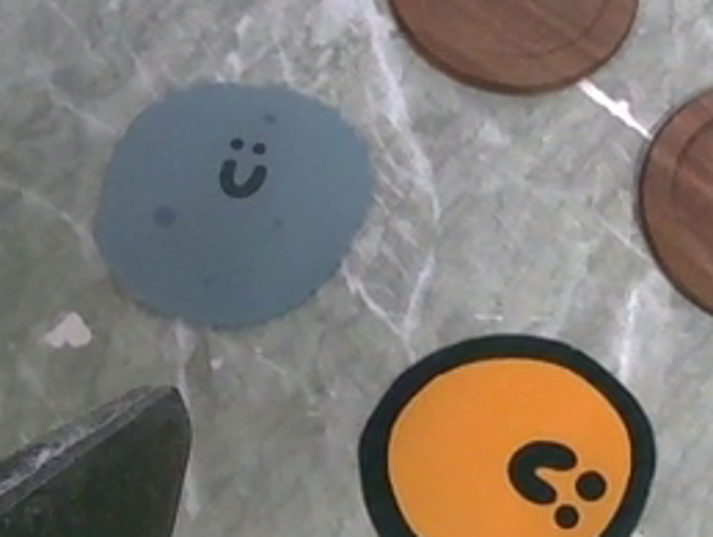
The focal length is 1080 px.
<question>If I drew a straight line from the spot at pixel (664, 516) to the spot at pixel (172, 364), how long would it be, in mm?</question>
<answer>A string stretched from the spot at pixel (664, 516) to the spot at pixel (172, 364) would measure 161 mm.</answer>
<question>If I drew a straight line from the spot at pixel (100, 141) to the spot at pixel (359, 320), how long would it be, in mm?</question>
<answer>A string stretched from the spot at pixel (100, 141) to the spot at pixel (359, 320) would measure 105 mm.</answer>
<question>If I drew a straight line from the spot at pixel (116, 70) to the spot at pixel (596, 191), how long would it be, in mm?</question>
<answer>A string stretched from the spot at pixel (116, 70) to the spot at pixel (596, 191) would measure 167 mm.</answer>
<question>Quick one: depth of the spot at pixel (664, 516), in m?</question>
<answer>The camera sees the spot at pixel (664, 516) at a depth of 0.326 m.</answer>
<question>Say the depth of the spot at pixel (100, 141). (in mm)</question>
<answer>The camera is separated from the spot at pixel (100, 141) by 369 mm.</answer>
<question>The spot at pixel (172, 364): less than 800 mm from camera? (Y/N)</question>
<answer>Y</answer>
